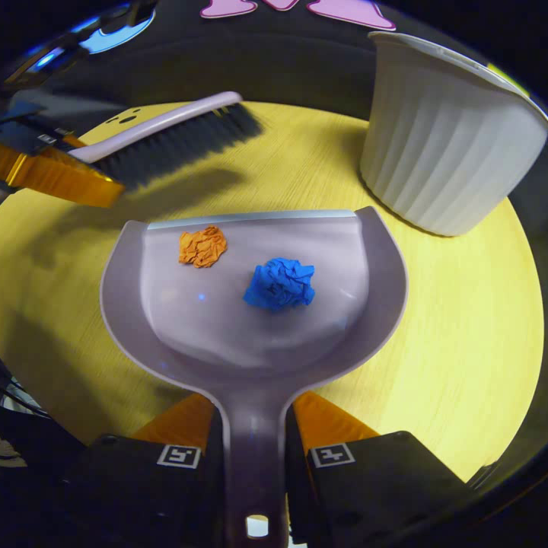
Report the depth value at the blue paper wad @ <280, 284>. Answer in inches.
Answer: About 6.6 inches.
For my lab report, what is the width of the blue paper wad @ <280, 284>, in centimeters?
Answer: About 4.7 centimeters.
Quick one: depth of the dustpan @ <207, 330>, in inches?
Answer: About 6.8 inches.
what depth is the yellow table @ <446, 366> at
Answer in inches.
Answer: About 5.4 inches.
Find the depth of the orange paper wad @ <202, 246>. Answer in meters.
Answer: About 0.191 meters.
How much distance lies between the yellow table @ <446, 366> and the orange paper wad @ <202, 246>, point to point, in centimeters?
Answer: About 23.4 centimeters.
